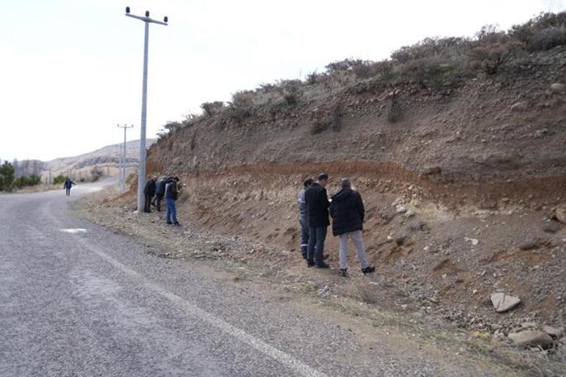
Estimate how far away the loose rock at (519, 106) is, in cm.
914.1
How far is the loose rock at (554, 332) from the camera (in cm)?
575.4
